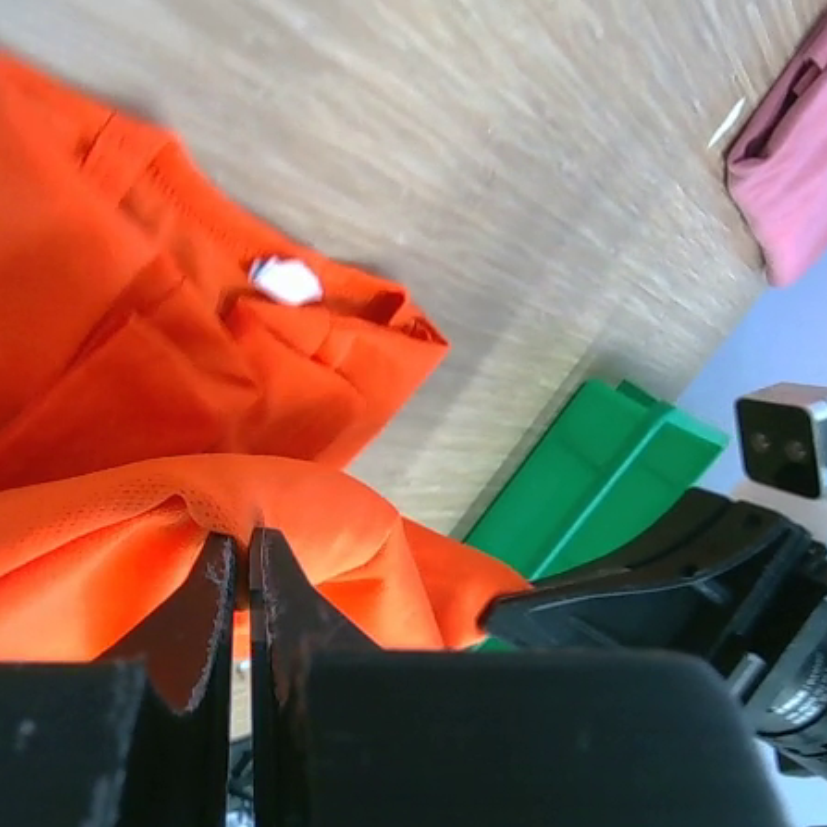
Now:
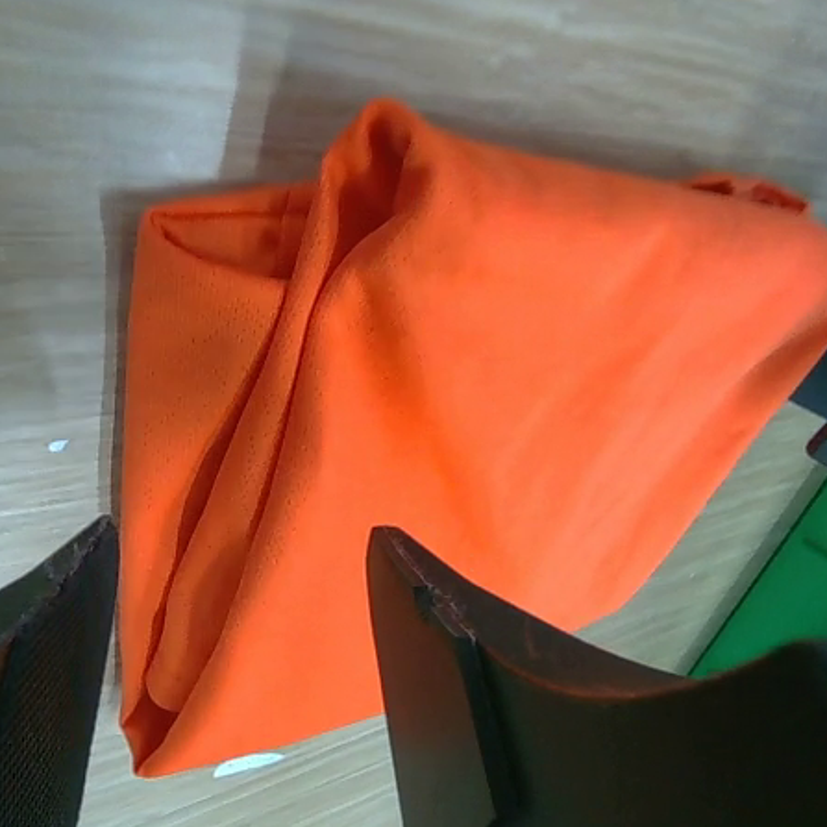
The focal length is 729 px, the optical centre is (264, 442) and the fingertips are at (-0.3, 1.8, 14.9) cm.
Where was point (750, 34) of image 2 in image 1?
[449, 104]
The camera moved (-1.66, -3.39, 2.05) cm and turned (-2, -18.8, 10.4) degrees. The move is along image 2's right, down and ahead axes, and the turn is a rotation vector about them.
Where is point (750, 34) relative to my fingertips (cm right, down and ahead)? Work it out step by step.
Same point in image 1: (449, 104)
Lens distortion: small
With the camera's turn undone = (449, 104) rotated by (2, 18.8, -10.4) degrees = (660, -34)
Disparity in x = 660 - 750 = -90 px
Pixels from centre = 660 - 264 = 396 px
Depth = (focal length * move right - pixels from centre * move ahead) / disparity = (729 * (-1.66) - 396 * 2.05) / (-90) = (-1210.14 - 811.8) / (-90) = -2021.94 / (-90) = 22.5 cm
Right of the camera ~ 15.2 cm
Down from the camera ~ -12.8 cm
Offset = (right, down, depth) - fingertips = (15.2, -12.8, 22.5) - (-0.3, 1.8, 14.9) = (15.5, -14.6, 7.6) cm
Would the fingertips close on that exact spot? no
